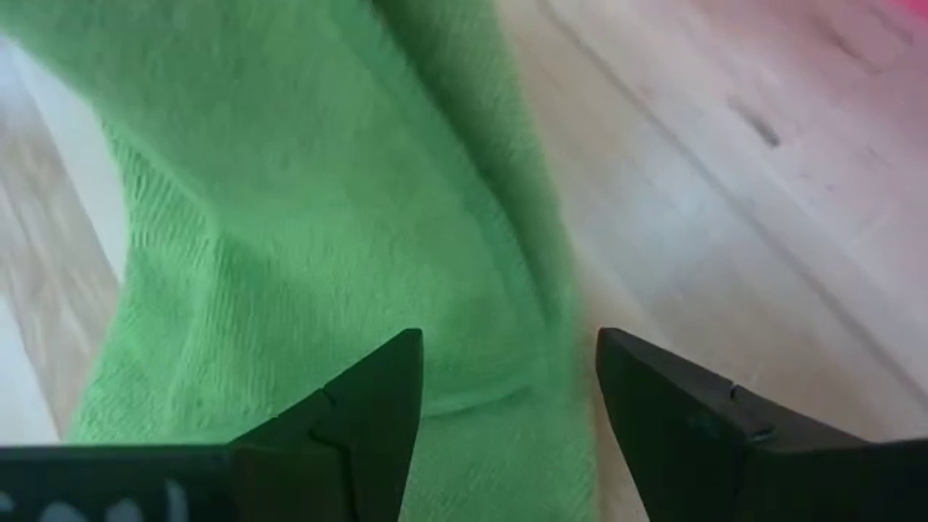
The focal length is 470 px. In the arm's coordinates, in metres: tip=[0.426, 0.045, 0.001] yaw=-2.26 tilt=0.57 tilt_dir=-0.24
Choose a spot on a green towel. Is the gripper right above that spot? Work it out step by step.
Green towel: pixel (340, 200)
Going straight down, the gripper lands at: (519, 342)
Offset right in the image: about -0.052 m
Offset up in the image: about 0.041 m
Image right, in the arm's axes = (cos(yaw), sin(yaw)) = (cos(-2.26), sin(-2.26)) = (-0.636, -0.772)
Image up, in the arm's axes = (-sin(yaw), cos(yaw)) = (0.772, -0.636)
Move = offset right * image right + offset up * image up = -0.052 * (-0.636, -0.772) + 0.041 * (0.772, -0.636) = (0.065, 0.014) m
Goal = tip + move = (0.426, 0.045) + (0.065, 0.014) = (0.491, 0.059) m
Length of the move = sqrt(0.065^2 + 0.014^2) = 0.066 m
Lined up (within 0.02 m)? 0.066 >= 0.02, so no
